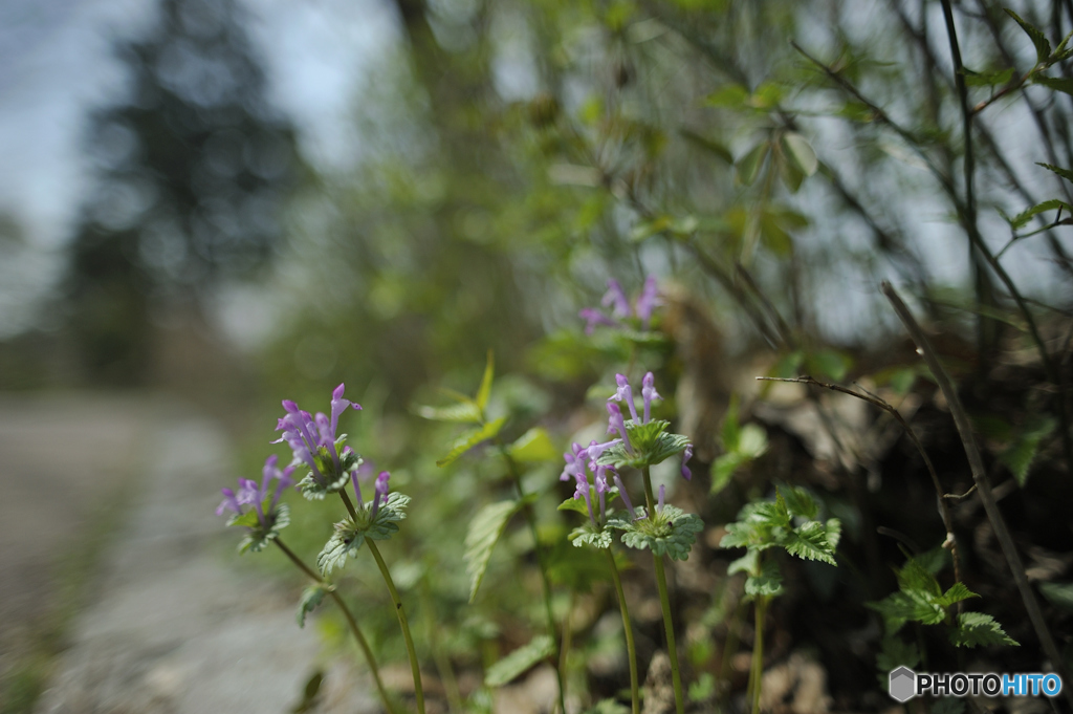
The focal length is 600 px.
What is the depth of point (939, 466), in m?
0.216
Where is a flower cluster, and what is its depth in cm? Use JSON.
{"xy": [319, 446], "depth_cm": 14.9}
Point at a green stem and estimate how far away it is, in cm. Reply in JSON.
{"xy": [542, 574], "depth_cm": 18.0}
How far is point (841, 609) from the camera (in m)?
0.213
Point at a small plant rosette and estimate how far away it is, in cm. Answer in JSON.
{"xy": [362, 531], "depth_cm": 14.8}
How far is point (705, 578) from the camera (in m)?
0.245
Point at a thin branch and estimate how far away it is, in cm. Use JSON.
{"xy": [915, 442], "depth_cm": 14.6}
